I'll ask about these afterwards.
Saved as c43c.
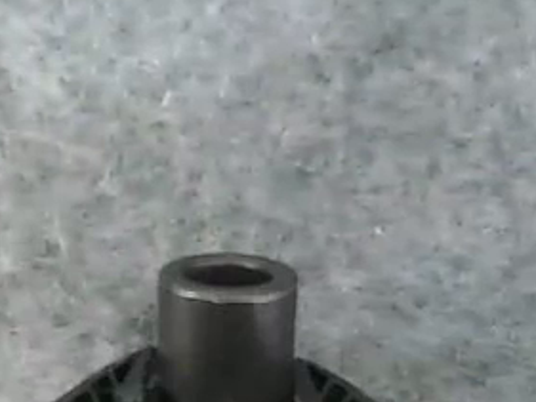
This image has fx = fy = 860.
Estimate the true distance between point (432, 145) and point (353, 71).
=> 0.7 in
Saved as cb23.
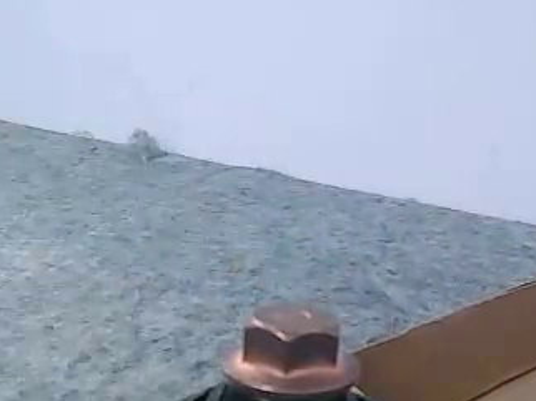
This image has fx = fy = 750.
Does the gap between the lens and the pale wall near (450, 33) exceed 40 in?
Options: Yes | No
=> No
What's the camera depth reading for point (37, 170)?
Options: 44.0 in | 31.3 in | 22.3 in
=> 22.3 in
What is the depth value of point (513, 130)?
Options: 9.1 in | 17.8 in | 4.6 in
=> 17.8 in
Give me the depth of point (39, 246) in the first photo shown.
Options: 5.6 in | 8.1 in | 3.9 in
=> 5.6 in
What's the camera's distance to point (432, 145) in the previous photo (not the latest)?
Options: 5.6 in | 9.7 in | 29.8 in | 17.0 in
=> 5.6 in
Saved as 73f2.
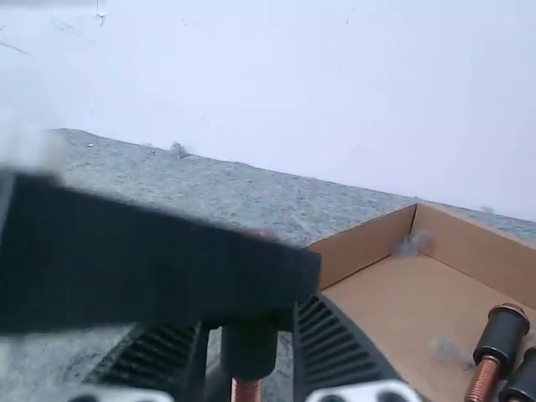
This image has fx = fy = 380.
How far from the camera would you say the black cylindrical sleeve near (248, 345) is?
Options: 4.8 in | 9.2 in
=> 4.8 in
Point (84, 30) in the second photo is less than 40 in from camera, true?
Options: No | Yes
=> Yes
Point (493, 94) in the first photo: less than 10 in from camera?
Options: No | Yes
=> Yes
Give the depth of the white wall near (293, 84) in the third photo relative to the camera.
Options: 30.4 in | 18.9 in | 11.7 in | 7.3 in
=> 18.9 in
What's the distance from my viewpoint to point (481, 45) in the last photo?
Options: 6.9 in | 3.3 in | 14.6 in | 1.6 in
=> 14.6 in
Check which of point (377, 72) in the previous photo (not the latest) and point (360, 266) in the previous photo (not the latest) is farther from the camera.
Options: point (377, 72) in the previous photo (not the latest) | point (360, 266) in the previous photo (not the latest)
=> point (377, 72) in the previous photo (not the latest)
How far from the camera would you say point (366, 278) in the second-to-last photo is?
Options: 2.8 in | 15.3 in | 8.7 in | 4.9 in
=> 15.3 in
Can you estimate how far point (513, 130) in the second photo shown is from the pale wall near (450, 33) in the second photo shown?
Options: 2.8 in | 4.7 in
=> 2.8 in
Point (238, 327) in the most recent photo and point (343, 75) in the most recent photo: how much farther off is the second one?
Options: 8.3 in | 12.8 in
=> 12.8 in
